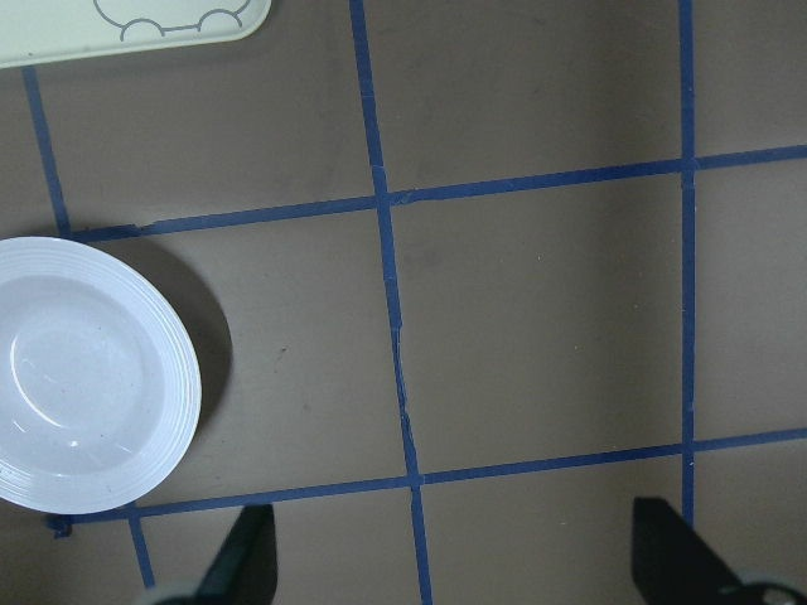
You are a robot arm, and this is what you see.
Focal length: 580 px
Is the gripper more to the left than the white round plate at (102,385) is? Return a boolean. False
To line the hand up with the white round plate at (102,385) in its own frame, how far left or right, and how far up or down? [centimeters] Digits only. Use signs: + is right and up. [-25.8, -3.7]
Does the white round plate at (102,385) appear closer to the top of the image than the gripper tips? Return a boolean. True
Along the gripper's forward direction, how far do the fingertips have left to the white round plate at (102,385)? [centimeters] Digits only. 30.9
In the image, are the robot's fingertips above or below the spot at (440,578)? Above
